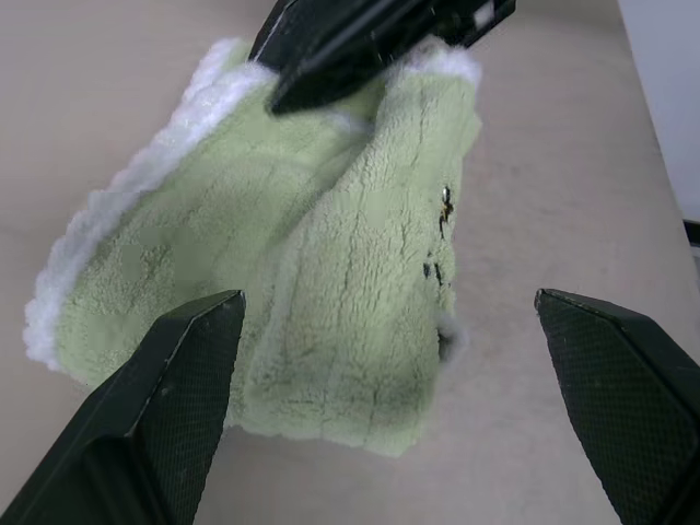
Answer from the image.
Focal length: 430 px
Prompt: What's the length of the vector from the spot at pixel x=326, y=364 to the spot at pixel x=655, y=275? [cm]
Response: ~18.7 centimeters

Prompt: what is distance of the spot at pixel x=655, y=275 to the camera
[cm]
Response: ~20.5 centimeters

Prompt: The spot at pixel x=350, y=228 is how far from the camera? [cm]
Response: ~11.6 centimeters

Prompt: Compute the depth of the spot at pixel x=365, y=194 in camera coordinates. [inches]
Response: ~4.8 inches

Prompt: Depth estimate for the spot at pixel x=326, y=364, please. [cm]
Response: ~10.0 centimeters

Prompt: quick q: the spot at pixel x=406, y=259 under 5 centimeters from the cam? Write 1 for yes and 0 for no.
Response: 0

